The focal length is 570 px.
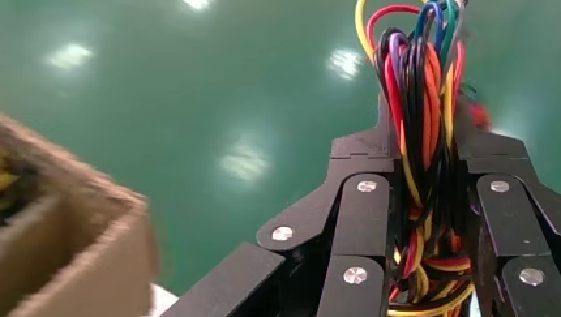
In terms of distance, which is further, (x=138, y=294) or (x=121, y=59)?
(x=121, y=59)

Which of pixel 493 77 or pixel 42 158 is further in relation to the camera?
pixel 493 77

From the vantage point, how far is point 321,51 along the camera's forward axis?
2.356 m

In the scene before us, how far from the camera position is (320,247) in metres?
0.106

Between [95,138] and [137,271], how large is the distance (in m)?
1.413

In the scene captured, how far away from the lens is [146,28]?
226.9 centimetres

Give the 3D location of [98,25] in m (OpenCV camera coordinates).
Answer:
(-0.666, -0.501, 2.237)

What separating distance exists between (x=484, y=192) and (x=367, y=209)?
2.3 cm

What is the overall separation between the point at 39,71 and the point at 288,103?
2.693 feet

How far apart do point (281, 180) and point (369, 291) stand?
173.0cm

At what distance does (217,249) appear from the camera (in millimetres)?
1601

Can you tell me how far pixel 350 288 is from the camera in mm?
88

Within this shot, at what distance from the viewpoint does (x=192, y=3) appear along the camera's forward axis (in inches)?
96.56

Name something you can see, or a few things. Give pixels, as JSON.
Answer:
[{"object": "wires", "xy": [423, 165]}]

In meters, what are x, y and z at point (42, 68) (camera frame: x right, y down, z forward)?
(-0.772, -0.304, 2.026)

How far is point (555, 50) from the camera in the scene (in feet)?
9.057

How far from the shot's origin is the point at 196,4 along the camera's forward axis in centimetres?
244.7

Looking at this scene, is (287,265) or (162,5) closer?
(287,265)
